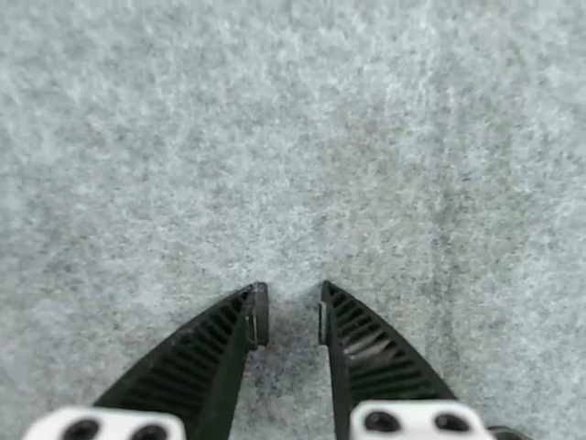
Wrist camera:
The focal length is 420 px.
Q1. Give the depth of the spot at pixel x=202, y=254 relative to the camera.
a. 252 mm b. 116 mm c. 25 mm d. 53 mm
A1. b.

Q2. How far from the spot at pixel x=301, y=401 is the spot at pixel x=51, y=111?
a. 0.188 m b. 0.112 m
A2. b.

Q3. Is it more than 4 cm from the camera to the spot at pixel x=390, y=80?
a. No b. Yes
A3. b.

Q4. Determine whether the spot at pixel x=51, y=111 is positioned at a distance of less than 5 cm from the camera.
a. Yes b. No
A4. b.

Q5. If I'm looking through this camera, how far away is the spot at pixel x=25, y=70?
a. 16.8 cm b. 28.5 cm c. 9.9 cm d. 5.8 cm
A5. c.

